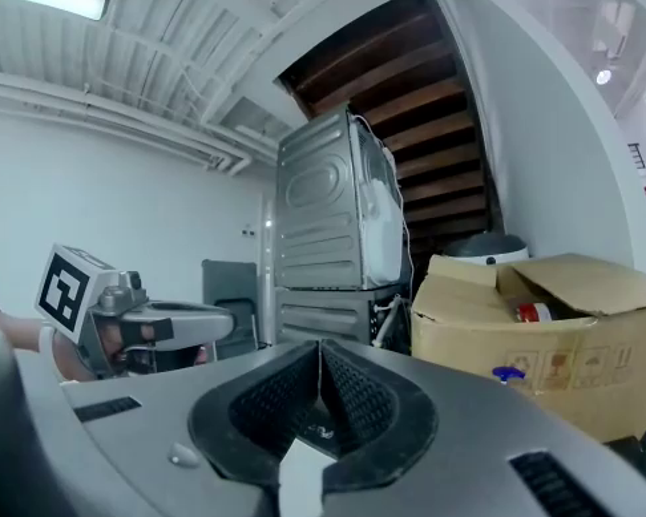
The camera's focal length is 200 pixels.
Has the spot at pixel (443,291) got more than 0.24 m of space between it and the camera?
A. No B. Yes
B
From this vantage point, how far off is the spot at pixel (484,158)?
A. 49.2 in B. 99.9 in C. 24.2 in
A
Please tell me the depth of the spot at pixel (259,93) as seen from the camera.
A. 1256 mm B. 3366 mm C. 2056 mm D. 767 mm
A
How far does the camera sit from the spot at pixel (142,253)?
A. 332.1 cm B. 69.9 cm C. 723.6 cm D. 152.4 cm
D
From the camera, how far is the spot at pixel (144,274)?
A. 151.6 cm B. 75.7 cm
A
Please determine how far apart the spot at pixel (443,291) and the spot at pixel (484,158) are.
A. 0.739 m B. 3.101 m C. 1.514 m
C
